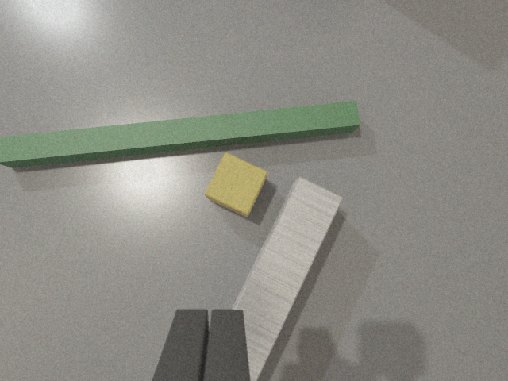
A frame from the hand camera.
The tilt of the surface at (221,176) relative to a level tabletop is 0 deg.
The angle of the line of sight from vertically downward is 7 deg.
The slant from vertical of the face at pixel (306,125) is 90 deg.
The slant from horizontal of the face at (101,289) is 0 deg.
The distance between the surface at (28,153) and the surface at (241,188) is 14 cm.
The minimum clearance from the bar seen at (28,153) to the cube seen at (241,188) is 1 cm.
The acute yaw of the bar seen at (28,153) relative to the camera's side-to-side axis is 6 deg.
